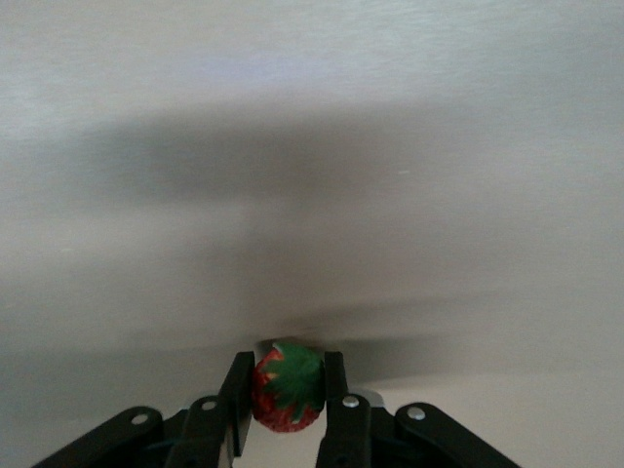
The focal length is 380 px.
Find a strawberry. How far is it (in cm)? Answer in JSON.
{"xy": [287, 388], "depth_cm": 13.5}
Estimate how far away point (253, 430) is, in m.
0.180
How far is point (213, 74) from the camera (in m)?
0.123
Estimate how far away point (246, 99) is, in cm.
12.6
